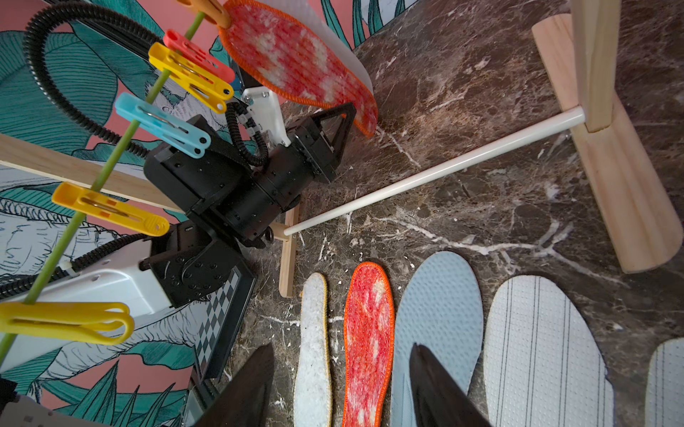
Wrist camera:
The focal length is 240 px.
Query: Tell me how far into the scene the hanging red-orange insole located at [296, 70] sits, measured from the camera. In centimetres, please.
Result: 25.4 centimetres.
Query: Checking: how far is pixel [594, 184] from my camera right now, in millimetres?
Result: 178 millimetres.
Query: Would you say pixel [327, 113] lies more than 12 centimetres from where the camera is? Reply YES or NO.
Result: YES.
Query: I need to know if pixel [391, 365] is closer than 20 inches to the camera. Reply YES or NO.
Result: YES.
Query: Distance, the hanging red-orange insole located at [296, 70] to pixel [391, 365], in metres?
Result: 0.311 metres.
